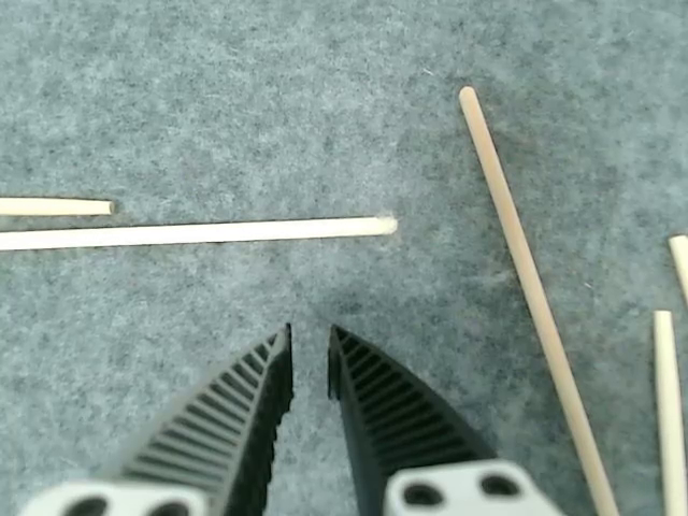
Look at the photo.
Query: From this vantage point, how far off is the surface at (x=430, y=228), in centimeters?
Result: Around 18.1 centimeters.
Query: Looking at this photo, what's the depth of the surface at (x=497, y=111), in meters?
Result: It's roughly 0.186 meters from the lens.
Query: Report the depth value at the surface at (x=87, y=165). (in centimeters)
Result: Estimated at 18.5 centimeters.
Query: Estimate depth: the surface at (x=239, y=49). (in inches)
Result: It's about 7.4 inches away.
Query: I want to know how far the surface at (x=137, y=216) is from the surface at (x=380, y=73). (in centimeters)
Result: It comes to 10.7 centimeters.
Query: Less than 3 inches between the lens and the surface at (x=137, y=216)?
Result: No.
